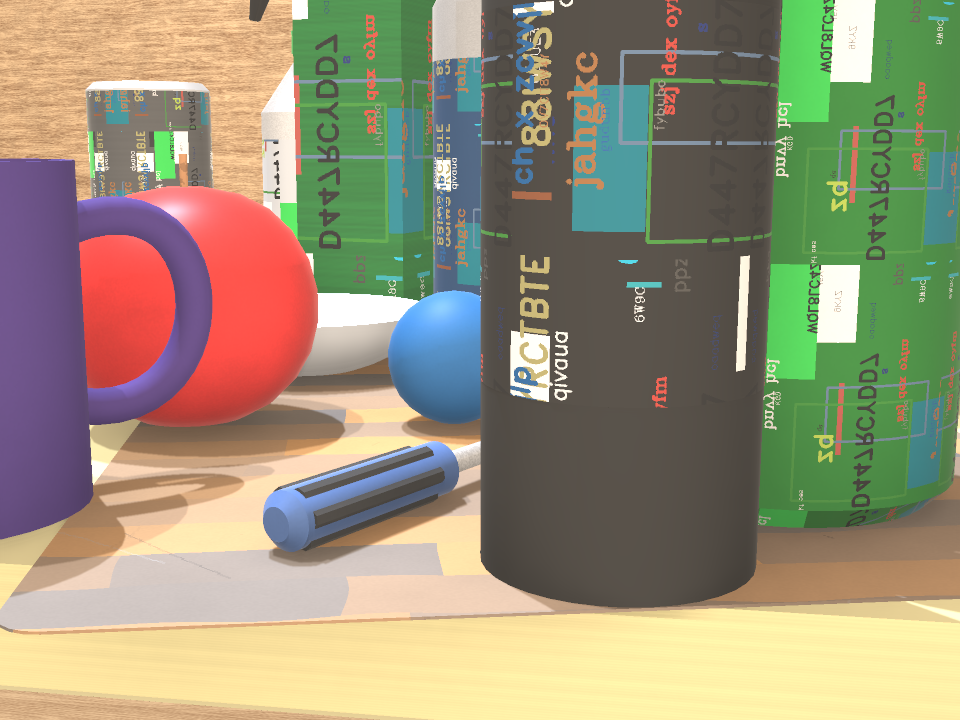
<question>Which is the more distant of the mug near <55, 337> and the surface at <711, 266>?</question>
<answer>The mug near <55, 337>.</answer>
<question>Compare the ball near <439, 357> with the surface at <661, 0>: which one is closer to the camera?</question>
<answer>That would be the surface at <661, 0>.</answer>
<question>In the actual world, the screwdriver near <363, 494> is how far from the mug near <55, 337>? In cm, please.</question>
<answer>Roughly 8.2cm.</answer>
